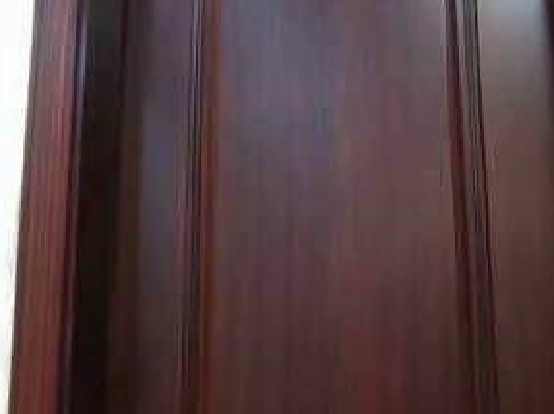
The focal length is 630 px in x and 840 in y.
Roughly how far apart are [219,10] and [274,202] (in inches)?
10.39

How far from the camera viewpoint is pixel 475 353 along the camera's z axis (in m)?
0.837

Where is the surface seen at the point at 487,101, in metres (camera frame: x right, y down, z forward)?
(0.313, -0.117, 0.910)

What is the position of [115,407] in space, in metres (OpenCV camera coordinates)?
(-0.232, 0.221, 0.943)

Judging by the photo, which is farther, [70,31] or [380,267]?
[70,31]

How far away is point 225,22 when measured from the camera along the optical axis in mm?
1050

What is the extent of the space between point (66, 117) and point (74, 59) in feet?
0.226

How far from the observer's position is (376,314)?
88.6 cm

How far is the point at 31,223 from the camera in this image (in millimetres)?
924

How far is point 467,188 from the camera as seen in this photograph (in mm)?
890

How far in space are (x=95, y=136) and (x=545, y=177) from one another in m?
0.657

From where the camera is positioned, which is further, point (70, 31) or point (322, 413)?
point (70, 31)

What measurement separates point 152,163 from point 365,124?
0.337 m

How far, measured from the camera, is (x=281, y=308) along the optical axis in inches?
36.34

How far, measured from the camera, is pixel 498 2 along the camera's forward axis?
3.074ft

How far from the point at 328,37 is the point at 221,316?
0.364 m

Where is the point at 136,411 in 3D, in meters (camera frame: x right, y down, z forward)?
(-0.201, 0.226, 0.940)

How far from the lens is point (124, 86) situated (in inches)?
41.70

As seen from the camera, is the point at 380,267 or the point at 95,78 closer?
the point at 380,267

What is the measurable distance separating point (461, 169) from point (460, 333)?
0.597 ft

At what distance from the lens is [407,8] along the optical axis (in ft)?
3.209
